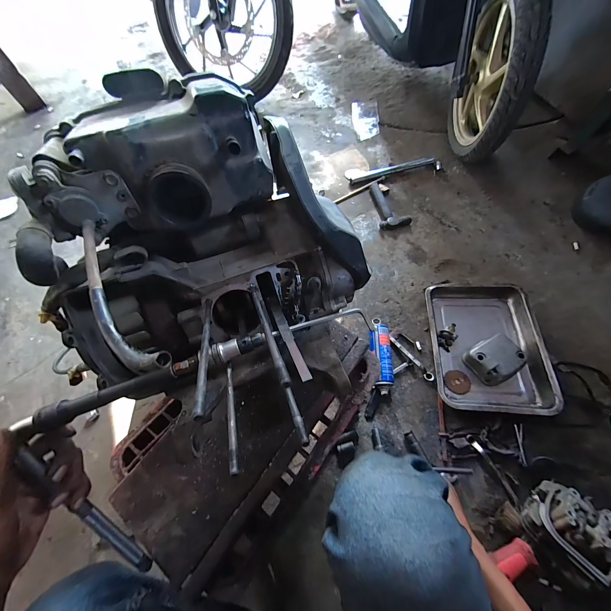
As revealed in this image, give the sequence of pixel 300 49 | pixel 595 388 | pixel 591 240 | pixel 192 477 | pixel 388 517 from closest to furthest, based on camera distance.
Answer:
pixel 388 517 → pixel 192 477 → pixel 595 388 → pixel 591 240 → pixel 300 49

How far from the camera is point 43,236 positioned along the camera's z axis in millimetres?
213

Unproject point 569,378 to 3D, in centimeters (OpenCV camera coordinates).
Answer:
(64.5, 17.9, 66.0)

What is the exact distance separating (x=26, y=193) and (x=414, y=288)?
0.843 m

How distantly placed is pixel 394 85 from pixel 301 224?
1.363 metres

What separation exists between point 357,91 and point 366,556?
5.183ft

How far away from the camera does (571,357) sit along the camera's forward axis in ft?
2.286

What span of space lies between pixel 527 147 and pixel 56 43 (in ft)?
7.922

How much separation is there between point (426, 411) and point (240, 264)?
0.607 m

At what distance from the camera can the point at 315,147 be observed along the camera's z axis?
1132 mm

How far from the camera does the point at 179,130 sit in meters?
0.240

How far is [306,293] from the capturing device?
1.061 ft

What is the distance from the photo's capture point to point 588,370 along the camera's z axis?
0.668 meters

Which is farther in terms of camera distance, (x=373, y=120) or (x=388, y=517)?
(x=373, y=120)

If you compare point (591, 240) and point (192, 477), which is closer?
point (192, 477)

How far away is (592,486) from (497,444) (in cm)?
17.8

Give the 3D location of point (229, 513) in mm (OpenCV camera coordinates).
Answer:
(-104, 286, 373)

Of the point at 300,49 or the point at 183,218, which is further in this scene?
the point at 300,49

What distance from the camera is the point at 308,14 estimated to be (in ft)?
5.004

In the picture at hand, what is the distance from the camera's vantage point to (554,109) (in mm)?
1083

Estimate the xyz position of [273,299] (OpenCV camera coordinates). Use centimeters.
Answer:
(-3.8, -0.8, 32.3)

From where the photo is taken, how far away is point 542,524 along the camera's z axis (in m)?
0.495

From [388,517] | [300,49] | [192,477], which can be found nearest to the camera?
[388,517]
